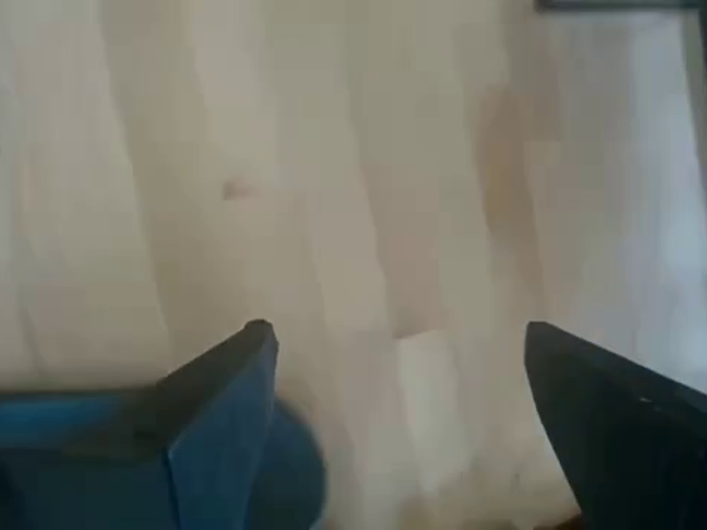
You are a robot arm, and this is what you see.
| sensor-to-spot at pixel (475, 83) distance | 35.8 cm |
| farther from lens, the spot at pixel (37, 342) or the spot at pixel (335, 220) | the spot at pixel (335, 220) |
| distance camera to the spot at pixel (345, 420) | 32.3 cm |
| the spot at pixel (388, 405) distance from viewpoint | 33.3 cm |
